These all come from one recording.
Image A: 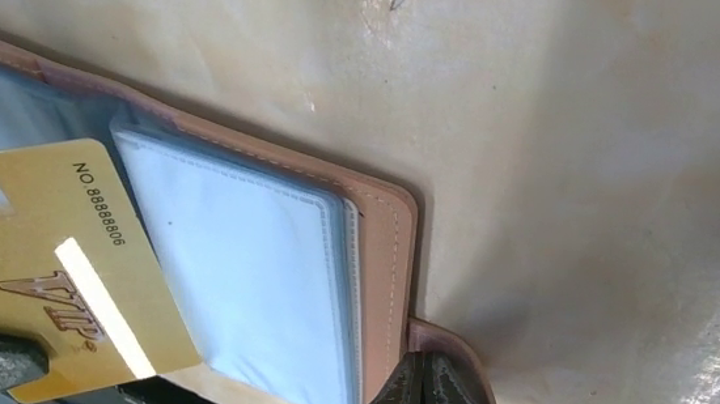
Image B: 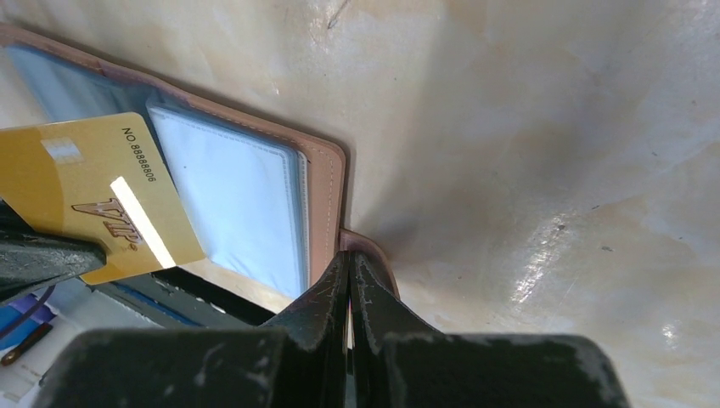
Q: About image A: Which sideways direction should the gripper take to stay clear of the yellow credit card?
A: right
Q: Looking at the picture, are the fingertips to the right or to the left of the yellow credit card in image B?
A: right
